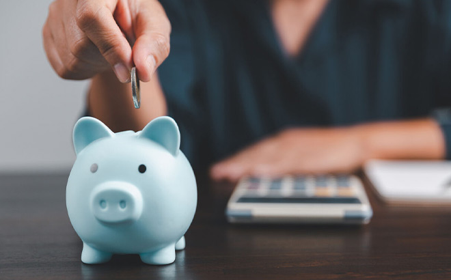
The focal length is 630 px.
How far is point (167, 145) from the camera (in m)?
0.421
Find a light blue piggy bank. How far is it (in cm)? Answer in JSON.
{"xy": [130, 192], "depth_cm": 39.7}
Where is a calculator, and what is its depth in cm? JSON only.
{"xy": [299, 201], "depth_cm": 51.5}
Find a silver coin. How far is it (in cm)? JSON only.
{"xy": [135, 88], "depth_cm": 42.0}
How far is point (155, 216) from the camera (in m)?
0.406
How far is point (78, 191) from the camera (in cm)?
40.8
